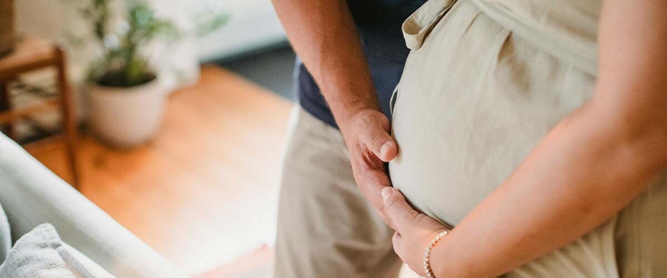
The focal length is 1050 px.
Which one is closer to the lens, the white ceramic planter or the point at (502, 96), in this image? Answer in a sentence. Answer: Checking the white ceramic planter against the point at (502, 96), the one with less depth is the point at (502, 96).
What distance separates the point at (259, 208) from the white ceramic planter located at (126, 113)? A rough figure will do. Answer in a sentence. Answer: Measured point to point, the point at (259, 208) and the white ceramic planter located at (126, 113) are 2 ft apart.
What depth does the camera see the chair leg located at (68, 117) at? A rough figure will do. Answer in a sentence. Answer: The distance between the lens and the chair leg located at (68, 117) is 10 ft.
